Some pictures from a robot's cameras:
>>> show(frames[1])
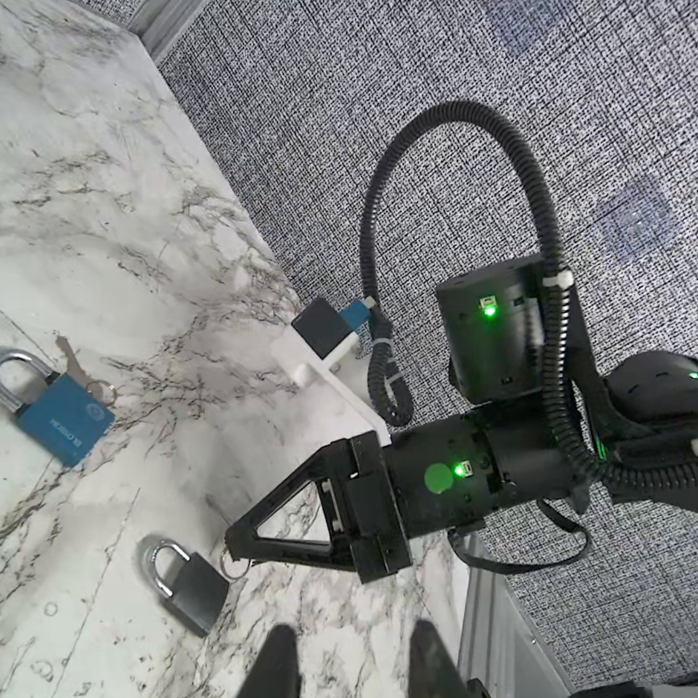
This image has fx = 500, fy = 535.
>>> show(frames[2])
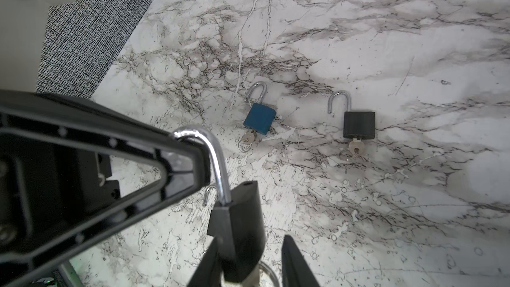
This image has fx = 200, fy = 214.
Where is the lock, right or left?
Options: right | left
right
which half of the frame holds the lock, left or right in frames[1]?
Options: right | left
left
